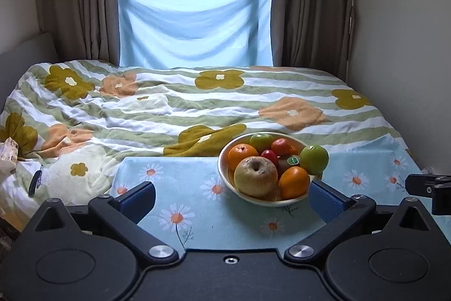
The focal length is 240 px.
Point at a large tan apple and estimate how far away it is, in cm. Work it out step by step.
Location: (255, 176)
Edges: (234, 171), (277, 182)
Apparent span = √((277 - 234)² + (182 - 171)²) = 44 px
Actual span ≈ 7.4 cm
Distance = focal length · actual span / apparent span = 240 · 7.4 / 44 = 40.4 cm
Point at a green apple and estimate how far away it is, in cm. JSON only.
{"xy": [314, 159], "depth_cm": 40.1}
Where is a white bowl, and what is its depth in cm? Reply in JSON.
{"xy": [231, 184], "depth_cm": 42.3}
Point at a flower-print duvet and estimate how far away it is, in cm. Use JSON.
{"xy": [171, 102], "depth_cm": 108.5}
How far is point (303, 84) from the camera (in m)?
1.266
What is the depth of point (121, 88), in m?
1.211
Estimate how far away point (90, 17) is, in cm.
126.5
